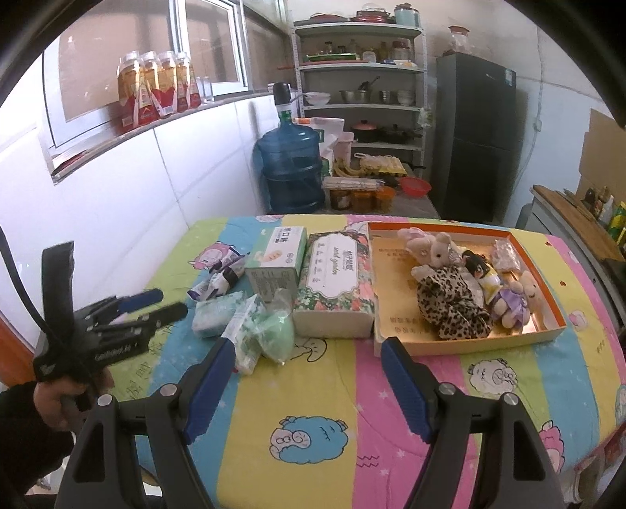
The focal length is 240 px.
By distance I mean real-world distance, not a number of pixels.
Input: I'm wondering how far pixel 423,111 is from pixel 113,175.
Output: approx. 196.4 cm
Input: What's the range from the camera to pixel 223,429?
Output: approx. 19.1 cm
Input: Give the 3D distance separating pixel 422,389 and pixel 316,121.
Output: approx. 138.1 cm
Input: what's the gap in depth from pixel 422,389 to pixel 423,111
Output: approx. 143.4 cm
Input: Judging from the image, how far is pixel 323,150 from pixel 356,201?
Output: approx. 43.8 cm
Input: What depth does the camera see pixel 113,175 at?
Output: approx. 30.8 cm
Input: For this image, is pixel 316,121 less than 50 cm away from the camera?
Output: no
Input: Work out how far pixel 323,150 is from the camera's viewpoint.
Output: approx. 127.8 cm
